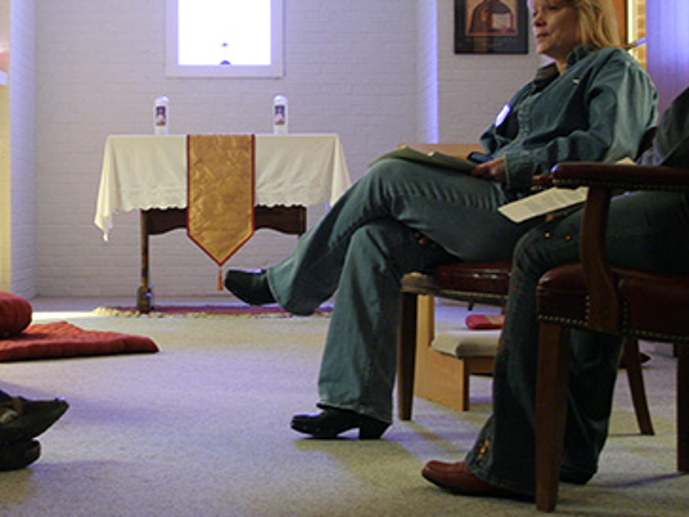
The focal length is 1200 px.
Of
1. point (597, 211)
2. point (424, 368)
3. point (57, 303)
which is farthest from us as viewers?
point (57, 303)

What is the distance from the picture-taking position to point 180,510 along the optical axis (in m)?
2.00

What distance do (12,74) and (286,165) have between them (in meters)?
2.17

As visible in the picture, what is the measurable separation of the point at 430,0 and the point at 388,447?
17.9 ft

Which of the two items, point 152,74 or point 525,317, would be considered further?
point 152,74

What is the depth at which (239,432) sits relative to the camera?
110 inches

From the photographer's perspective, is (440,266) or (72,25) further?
(72,25)

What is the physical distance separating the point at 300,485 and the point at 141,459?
412 millimetres

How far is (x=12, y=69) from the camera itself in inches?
285

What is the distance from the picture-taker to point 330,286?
9.05 feet

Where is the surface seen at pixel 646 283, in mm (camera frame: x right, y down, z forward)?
(469, 38, 1944)

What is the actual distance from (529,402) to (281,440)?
2.58 ft

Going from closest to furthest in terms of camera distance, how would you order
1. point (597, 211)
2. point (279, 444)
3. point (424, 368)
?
point (597, 211)
point (279, 444)
point (424, 368)

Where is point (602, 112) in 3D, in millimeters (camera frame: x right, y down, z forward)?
(543, -310, 2616)

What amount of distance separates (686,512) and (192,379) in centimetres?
197

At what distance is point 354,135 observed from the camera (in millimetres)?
8153

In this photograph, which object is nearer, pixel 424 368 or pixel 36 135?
pixel 424 368

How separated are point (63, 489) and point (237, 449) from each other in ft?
1.66

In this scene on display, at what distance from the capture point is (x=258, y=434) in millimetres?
2755

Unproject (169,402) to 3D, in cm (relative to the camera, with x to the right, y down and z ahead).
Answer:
(-48, 39, 325)

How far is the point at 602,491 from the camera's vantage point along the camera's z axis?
7.25ft

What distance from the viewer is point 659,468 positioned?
2.44 metres

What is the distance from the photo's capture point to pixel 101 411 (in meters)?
3.07
